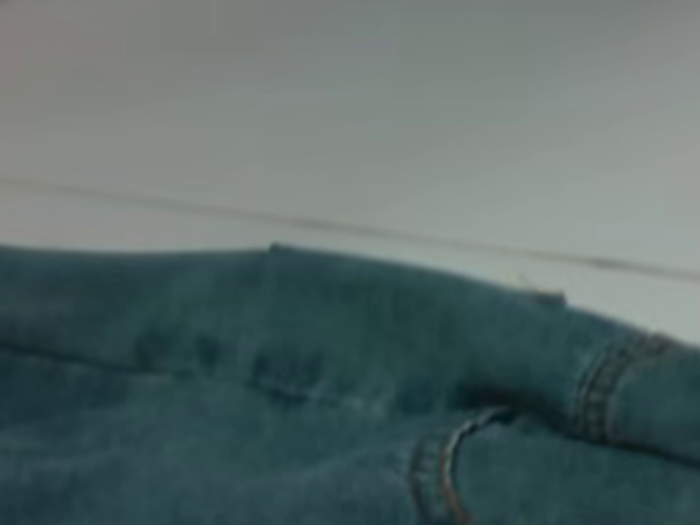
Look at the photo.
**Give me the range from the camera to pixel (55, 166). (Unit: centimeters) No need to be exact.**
70 cm

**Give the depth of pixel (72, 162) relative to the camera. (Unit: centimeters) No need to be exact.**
69 cm

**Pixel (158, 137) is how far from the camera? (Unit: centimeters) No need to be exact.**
71 cm

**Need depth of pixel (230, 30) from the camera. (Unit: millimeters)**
914 mm

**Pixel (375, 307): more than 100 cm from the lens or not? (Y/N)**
N

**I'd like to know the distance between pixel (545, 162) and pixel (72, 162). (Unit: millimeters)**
264 mm

